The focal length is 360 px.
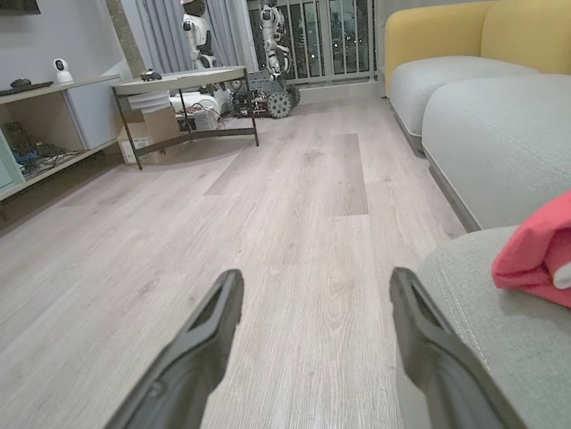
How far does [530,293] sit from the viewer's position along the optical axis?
1.036 ft

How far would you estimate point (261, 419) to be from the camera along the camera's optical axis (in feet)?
2.166

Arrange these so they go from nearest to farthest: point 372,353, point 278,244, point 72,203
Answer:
point 372,353 < point 278,244 < point 72,203

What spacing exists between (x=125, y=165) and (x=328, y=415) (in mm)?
2206

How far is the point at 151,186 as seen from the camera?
1986 millimetres

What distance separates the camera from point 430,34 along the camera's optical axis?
100.85 inches

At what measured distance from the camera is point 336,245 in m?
1.163

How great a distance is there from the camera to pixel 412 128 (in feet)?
5.842

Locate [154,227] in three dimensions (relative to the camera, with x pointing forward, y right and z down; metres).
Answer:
(1.501, -0.511, 0.054)

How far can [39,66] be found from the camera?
2.336m

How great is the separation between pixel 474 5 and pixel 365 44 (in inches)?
52.98

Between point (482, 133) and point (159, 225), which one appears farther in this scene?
point (159, 225)

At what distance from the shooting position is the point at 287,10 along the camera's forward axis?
11.625 feet

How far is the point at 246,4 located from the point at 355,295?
139.36 inches

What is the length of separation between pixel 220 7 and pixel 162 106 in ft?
5.253

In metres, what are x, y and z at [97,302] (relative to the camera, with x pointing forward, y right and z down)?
(1.082, -0.530, 0.249)

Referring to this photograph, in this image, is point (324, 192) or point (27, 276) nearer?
point (27, 276)
